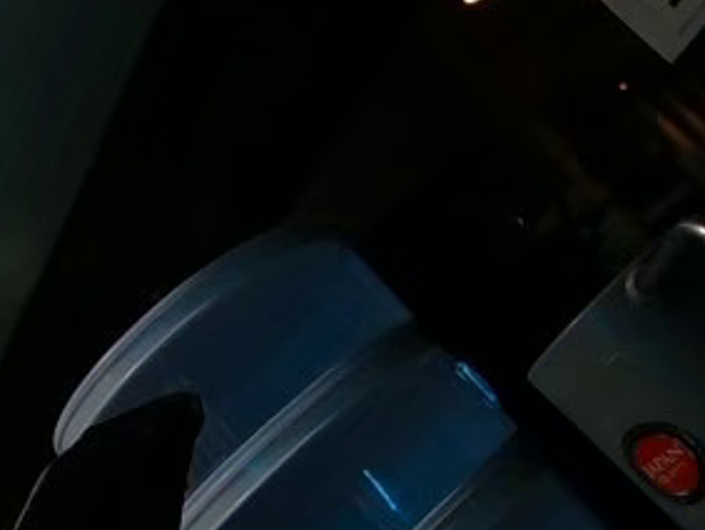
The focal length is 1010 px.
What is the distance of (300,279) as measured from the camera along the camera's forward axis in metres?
0.68

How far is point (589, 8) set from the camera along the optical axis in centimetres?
60.9

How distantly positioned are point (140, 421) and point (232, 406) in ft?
1.78

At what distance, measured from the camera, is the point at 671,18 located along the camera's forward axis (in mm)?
574

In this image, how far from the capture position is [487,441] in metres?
0.65

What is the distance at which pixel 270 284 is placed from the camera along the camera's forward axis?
667mm

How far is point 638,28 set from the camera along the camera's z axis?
588mm

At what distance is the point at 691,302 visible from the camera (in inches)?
19.49

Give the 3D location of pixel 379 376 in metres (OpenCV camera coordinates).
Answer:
(0.018, 0.069, 0.645)

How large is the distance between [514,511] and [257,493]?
161 mm

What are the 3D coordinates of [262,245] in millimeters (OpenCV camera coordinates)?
(-58, -16, 679)

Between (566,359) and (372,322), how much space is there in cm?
18.7

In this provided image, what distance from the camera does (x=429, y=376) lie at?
660mm

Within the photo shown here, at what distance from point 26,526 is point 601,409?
0.47 m

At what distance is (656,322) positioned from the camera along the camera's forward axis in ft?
1.62

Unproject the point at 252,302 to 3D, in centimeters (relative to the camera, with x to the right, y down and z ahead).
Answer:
(-6.3, 2.2, 65.8)

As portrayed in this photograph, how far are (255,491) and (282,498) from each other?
0.02m
